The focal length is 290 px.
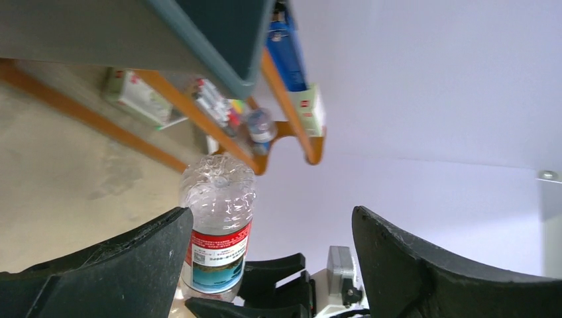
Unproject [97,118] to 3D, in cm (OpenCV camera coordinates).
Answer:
(-29.2, -6.7, 43.9)

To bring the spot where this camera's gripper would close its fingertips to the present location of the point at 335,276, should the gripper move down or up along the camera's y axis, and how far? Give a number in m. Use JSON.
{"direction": "down", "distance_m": 0.094}

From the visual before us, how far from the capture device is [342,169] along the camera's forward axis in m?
1.016

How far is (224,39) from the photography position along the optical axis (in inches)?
8.13

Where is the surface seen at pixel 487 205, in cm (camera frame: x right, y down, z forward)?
(62.2, 13.2, 86.7)

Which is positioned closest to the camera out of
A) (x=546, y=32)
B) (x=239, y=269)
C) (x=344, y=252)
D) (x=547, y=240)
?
(x=239, y=269)

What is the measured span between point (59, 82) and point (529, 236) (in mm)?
1149

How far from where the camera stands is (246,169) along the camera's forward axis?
0.796 feet

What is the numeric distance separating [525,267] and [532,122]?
1.409ft

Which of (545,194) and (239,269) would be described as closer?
(239,269)

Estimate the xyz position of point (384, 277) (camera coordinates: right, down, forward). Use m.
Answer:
(0.034, 0.040, 0.098)

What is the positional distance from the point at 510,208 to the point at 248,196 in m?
0.945

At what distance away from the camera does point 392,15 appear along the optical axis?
1.455ft

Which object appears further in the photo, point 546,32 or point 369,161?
point 369,161

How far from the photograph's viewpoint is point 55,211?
0.407m

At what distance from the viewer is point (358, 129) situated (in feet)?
2.739

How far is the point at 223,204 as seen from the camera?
22.2cm

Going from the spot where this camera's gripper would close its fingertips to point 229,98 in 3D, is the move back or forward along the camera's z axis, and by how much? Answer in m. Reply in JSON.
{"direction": "forward", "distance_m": 0.033}

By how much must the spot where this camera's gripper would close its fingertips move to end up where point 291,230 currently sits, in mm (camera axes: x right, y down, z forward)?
(29, 212, 830)

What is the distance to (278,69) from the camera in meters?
0.399

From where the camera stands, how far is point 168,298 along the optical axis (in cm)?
11.6

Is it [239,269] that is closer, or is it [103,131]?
[239,269]

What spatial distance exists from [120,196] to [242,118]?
27.0 centimetres

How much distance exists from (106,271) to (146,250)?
22 millimetres

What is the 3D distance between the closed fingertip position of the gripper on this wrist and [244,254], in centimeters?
14.2

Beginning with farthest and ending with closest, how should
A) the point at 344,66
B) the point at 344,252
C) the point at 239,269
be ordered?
the point at 344,66, the point at 344,252, the point at 239,269

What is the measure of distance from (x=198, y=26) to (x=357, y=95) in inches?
20.18
